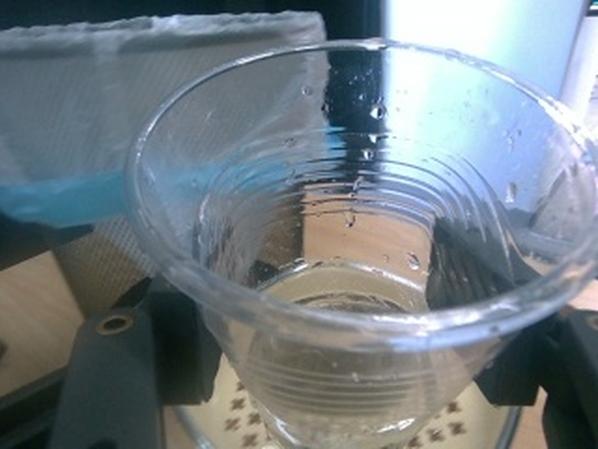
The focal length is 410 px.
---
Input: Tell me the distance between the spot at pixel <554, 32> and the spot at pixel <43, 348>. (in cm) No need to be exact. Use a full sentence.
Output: From the spot at pixel <554, 32> to the spot at pixel <43, 348> it is 162cm.
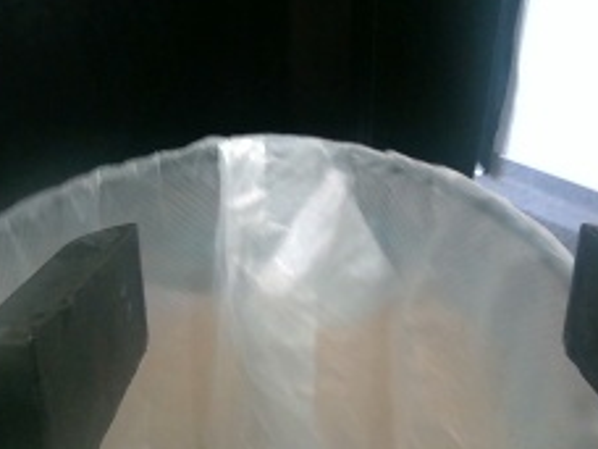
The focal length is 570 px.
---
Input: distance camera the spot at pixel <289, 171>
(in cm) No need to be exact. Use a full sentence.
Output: The distance between the camera and the spot at pixel <289, 171> comes out to 29cm.
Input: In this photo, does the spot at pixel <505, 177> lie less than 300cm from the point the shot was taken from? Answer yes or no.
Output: yes
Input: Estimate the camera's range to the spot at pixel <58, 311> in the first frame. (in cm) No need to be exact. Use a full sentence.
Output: The spot at pixel <58, 311> in the first frame is at a depth of 43cm.
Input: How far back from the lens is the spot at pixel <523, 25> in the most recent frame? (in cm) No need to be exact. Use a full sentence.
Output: The camera is separated from the spot at pixel <523, 25> in the most recent frame by 153cm.
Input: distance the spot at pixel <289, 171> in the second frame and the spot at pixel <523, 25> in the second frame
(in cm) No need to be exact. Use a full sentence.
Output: The direct distance between the spot at pixel <289, 171> in the second frame and the spot at pixel <523, 25> in the second frame works out to 148cm.
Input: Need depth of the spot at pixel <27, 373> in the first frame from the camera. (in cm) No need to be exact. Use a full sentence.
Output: From where the picture was taken, the spot at pixel <27, 373> in the first frame is about 36cm away.
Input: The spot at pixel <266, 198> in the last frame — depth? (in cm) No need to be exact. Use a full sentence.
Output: The spot at pixel <266, 198> in the last frame sits 29cm from the camera.
